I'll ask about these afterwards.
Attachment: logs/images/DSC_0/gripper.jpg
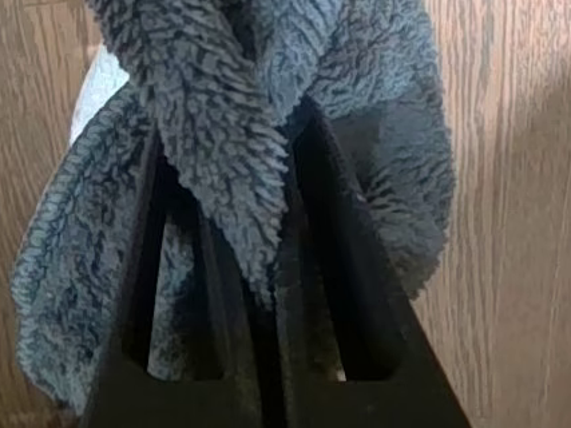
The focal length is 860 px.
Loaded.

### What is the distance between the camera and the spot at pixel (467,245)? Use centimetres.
55.1 centimetres

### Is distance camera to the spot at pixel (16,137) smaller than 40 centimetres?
no

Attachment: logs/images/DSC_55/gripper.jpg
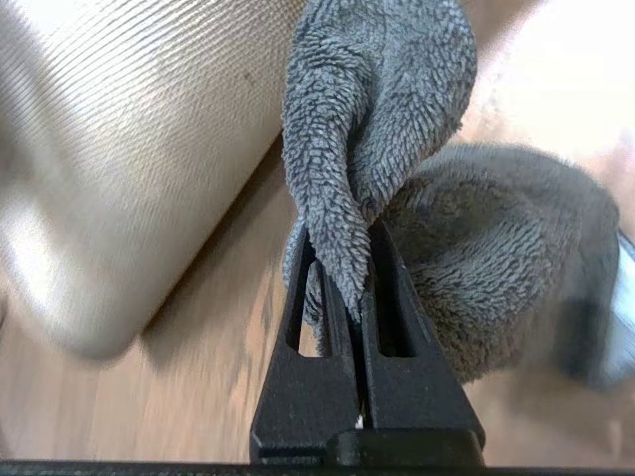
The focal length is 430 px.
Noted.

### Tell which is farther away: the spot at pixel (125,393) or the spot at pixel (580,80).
the spot at pixel (125,393)

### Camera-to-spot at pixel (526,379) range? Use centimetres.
24.0 centimetres

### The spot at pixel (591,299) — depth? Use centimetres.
21.6 centimetres

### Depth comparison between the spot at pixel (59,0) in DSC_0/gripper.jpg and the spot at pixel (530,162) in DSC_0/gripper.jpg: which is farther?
the spot at pixel (530,162) in DSC_0/gripper.jpg

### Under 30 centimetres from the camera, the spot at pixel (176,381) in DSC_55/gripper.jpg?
no

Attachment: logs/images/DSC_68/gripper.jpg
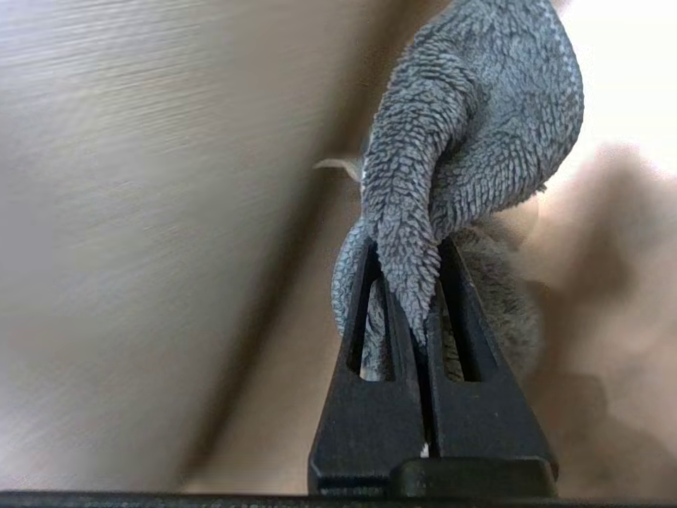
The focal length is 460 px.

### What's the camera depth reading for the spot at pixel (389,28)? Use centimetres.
20.1 centimetres

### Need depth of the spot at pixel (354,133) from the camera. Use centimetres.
22.6 centimetres

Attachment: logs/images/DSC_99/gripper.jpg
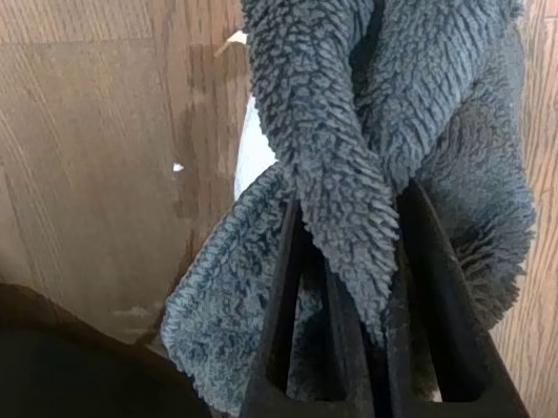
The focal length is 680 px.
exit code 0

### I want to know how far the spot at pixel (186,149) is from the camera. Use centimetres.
50.0 centimetres

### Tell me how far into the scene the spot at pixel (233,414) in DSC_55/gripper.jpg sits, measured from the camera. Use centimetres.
39.3 centimetres

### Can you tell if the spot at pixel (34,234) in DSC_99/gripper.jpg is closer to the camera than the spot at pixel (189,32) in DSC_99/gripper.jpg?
no

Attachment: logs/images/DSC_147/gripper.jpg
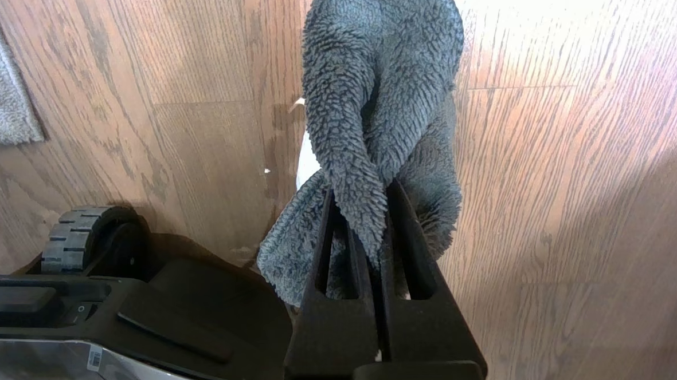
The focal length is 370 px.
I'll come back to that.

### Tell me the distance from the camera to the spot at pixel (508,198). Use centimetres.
52.9 centimetres

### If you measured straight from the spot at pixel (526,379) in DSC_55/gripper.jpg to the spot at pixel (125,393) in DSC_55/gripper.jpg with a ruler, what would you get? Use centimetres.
45.8 centimetres

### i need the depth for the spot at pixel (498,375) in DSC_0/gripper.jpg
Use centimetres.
59.9 centimetres

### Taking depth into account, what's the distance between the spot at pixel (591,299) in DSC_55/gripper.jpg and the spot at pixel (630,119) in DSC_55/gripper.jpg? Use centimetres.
8.8 centimetres

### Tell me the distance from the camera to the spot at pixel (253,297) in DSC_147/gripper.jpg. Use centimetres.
55.3 centimetres

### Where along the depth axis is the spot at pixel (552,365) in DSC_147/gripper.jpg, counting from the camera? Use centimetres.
70.1 centimetres

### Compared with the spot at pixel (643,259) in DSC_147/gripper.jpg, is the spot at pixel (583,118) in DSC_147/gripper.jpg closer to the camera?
yes

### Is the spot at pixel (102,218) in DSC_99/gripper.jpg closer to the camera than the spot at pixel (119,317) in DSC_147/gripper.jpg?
no

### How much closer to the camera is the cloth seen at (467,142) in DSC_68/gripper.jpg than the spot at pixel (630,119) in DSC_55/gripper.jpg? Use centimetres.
8.2 centimetres

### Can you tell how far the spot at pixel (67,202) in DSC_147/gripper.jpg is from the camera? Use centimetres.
53.3 centimetres

